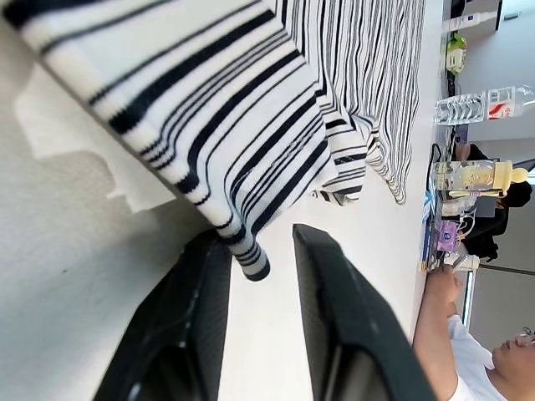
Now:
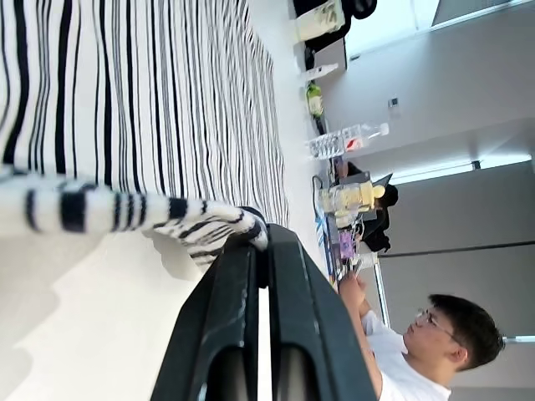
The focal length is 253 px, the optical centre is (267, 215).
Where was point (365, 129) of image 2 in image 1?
[522, 92]
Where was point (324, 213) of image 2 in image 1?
[435, 190]
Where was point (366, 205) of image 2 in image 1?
[497, 189]
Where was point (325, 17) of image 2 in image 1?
out of view
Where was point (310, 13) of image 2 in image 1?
out of view
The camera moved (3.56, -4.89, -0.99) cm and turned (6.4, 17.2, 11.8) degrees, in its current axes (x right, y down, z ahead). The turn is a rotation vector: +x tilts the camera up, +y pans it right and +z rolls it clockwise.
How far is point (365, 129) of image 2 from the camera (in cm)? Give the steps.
Same point in image 1: (522, 92)
Lens distortion: too large to triangulate
Depth by eye ≈ 75.6 cm
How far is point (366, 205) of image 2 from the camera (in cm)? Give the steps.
Same point in image 1: (497, 189)
Lens distortion: small
Corrected for the turn = (497, 189) rotated by (-6.4, -17.2, -11.8) degrees = (379, 189)
Shift in y = 189 - 205 = -16 px
Pixels from centre = 189 - 215 = -26 px
Depth = (focal length · move down - pixels from centre · move ahead) / shift = (253 · (-4.89) - (-26) · (-0.99)) / (-16) = (-1237.17 - 25.74) / (-16) = -1262.91 / (-16) = 78.9 cm
